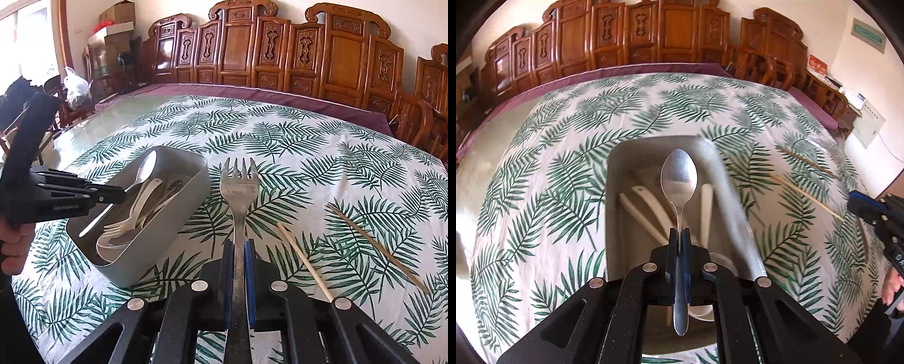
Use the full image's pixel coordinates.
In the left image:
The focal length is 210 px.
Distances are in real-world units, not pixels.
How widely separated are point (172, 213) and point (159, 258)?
5.8cm

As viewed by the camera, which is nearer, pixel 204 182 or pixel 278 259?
pixel 278 259

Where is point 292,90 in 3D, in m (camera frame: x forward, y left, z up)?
(1.119, -0.407, 0.568)

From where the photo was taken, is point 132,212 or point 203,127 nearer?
point 132,212

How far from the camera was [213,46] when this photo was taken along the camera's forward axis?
1269 mm

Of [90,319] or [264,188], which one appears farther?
[264,188]

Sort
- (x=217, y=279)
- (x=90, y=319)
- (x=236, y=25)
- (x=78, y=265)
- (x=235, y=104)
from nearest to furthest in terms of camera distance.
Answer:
(x=217, y=279) → (x=90, y=319) → (x=78, y=265) → (x=235, y=104) → (x=236, y=25)

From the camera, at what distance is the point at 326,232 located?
0.785ft

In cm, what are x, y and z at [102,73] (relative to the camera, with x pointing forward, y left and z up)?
(151.5, 118.6, 106.0)

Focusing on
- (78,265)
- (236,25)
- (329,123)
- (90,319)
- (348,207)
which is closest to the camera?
(90,319)

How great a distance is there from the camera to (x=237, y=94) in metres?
1.096

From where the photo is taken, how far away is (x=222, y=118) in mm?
540

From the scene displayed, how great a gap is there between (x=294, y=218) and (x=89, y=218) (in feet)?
0.939

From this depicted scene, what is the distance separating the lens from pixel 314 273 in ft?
0.640

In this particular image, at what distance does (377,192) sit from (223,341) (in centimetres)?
33.0

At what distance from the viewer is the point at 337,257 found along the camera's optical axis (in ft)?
0.685

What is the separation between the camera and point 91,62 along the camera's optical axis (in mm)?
1398

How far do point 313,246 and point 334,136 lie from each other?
1.079ft

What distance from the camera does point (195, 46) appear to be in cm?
134.3

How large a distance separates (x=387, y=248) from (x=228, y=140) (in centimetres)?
36.2

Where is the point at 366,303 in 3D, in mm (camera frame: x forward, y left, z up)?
(155, -156, -133)

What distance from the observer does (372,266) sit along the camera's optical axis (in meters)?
0.188

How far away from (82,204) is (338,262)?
280mm
